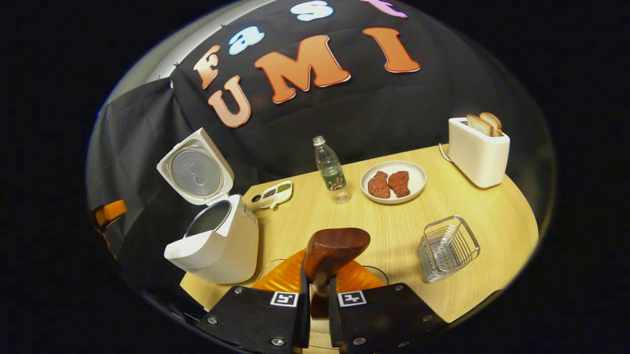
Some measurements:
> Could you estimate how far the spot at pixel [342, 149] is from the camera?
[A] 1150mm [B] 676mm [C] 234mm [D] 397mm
[B]
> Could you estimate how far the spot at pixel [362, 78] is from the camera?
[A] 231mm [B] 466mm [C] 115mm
[B]
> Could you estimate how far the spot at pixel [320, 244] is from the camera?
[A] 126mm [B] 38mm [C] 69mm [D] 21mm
[C]
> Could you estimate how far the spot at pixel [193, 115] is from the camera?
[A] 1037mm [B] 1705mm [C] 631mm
[C]
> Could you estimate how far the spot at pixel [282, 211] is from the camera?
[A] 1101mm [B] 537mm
[B]
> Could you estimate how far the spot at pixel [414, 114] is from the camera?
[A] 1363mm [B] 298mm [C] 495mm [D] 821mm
[C]
